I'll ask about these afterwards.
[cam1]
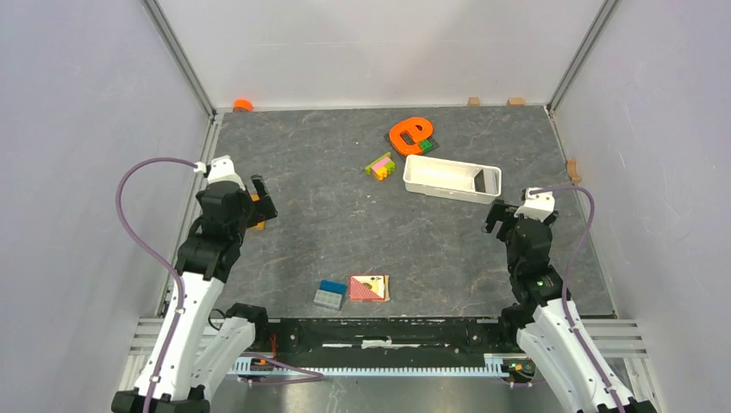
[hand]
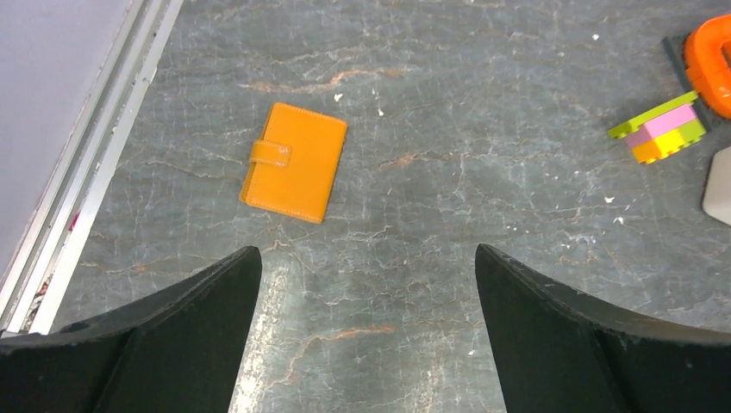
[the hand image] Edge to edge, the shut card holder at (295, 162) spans 80 mm.
